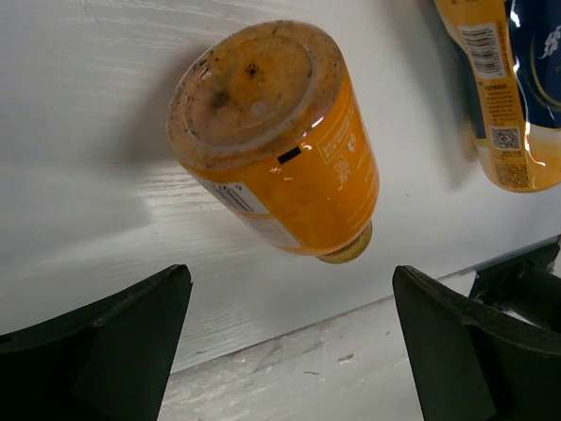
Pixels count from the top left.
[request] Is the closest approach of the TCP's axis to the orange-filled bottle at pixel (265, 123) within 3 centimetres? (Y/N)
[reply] N.
